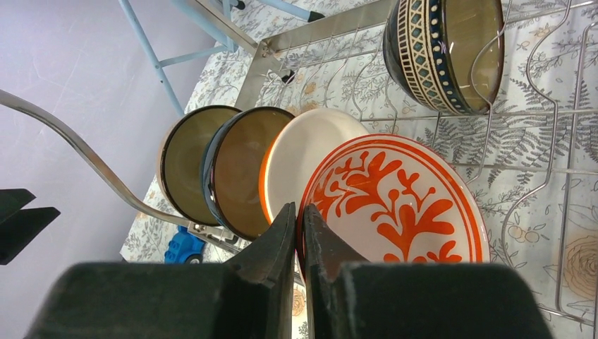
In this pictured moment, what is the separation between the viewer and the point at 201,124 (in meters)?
0.31

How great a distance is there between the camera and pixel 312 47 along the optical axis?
482mm

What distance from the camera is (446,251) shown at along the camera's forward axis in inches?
6.34

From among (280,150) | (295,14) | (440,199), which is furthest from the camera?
(295,14)

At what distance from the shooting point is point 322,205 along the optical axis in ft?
0.53

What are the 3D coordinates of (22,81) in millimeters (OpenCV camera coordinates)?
(-514, -168, 555)

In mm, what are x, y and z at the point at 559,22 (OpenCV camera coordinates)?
(222, -130, 260)

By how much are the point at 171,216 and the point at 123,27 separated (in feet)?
1.73

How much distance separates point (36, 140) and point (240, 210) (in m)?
0.55

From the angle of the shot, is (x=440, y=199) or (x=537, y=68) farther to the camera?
(x=537, y=68)

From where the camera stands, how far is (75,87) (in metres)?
0.61

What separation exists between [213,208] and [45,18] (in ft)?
1.99

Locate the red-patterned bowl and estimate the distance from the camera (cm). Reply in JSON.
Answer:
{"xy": [395, 205], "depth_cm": 17.1}

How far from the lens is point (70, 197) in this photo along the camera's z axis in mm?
628

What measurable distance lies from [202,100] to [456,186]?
62.2 cm

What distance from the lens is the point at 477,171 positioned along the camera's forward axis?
258 mm

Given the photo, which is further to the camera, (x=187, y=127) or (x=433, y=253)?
(x=187, y=127)

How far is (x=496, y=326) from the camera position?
2.9 centimetres
